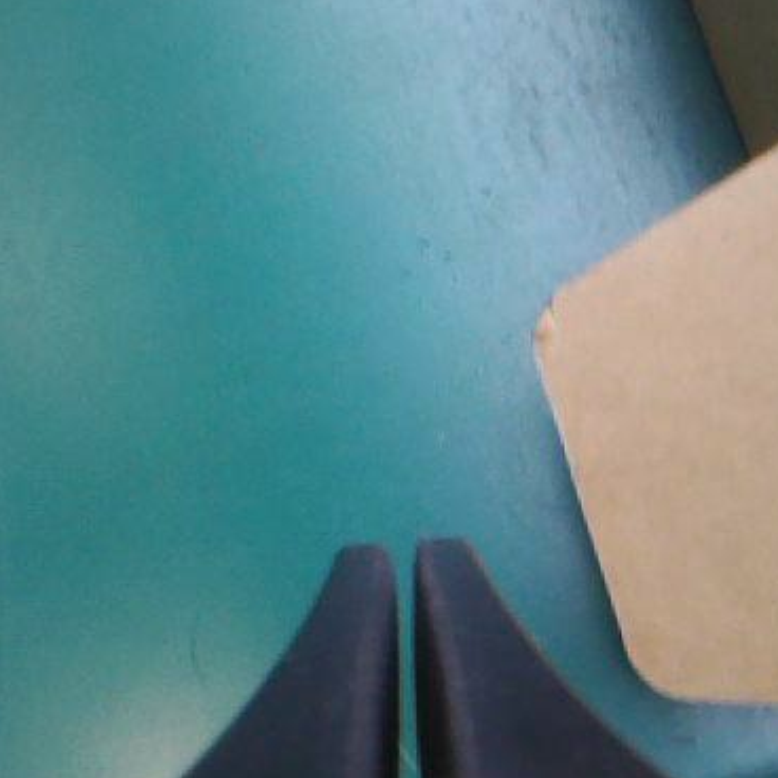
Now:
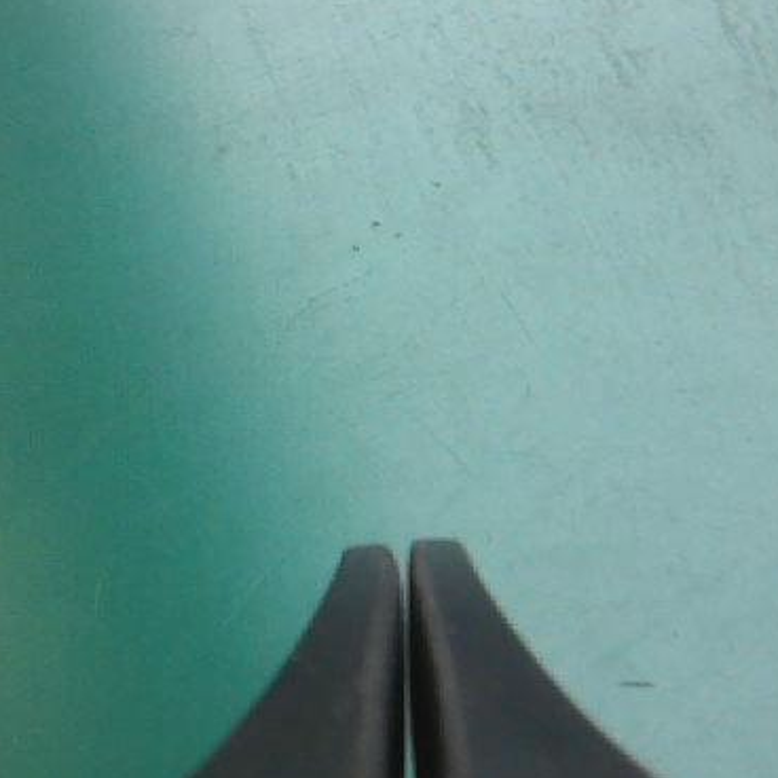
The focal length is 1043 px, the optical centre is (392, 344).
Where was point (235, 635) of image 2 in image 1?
hidden
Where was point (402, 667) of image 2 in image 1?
on the gripper
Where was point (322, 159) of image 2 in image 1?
[366, 157]
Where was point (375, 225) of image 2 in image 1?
[425, 243]
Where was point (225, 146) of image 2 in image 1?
[264, 140]
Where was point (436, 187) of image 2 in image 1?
[487, 194]
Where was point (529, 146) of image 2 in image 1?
[586, 140]
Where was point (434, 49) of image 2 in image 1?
[480, 1]
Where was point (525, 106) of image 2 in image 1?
[581, 84]
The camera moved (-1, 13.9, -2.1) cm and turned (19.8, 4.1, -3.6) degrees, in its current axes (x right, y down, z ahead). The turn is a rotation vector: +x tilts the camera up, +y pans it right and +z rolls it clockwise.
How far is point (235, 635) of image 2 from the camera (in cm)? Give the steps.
Match in image 1: hidden, so can't triangulate
Depth by eye ≈ 30.8 cm
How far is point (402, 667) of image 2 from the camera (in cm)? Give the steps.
Match in image 1: it moves with the camera, so can't triangulate
Depth by eye ≈ 9.8 cm
